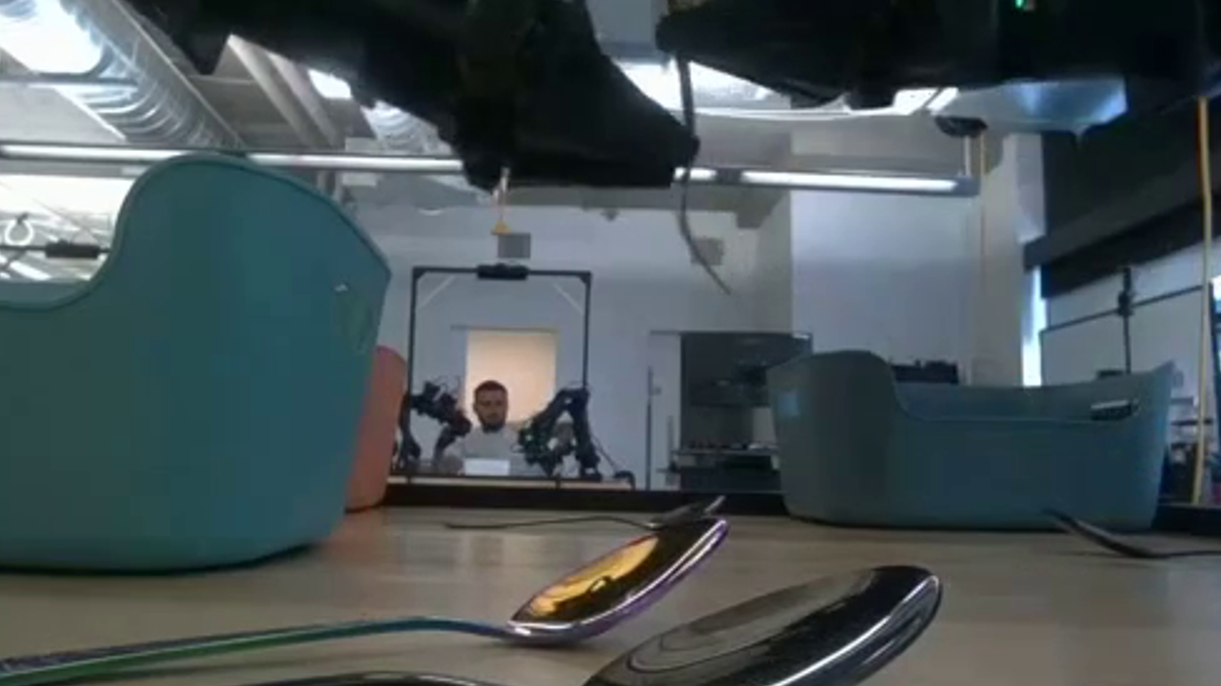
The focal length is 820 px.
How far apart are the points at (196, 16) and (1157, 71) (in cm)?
38.9
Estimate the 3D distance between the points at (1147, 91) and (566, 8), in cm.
24.7
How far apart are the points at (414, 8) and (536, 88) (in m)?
0.065
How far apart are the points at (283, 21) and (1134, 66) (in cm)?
35.0
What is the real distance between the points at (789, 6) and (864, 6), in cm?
3.1
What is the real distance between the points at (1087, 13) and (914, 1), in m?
0.085
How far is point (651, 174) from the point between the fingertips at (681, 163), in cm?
2.0
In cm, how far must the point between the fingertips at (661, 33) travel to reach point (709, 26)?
2.1
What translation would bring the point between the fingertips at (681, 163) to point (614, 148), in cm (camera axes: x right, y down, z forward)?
-3.1, 0.3, -3.4
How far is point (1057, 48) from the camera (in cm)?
32.8
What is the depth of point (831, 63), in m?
0.322
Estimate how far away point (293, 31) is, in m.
0.325
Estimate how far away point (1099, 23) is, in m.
0.322
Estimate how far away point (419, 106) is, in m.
0.338
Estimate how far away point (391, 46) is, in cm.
32.1
